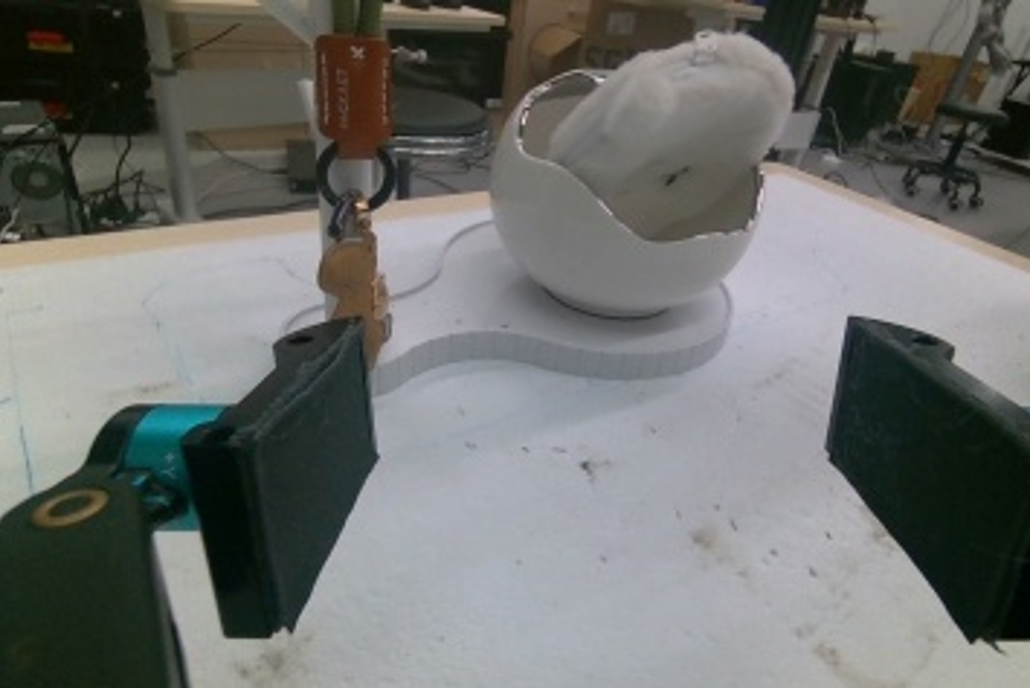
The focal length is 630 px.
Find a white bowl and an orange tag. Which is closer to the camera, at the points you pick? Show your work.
White bowl: pixel (619, 274), depth ≈ 28.5 cm
Orange tag: pixel (352, 56), depth ≈ 20.9 cm
Comparison: 20.9 < 28.5
Closer to the camera: orange tag
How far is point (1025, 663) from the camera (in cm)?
20.1
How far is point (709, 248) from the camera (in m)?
0.283
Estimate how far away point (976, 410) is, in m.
0.074
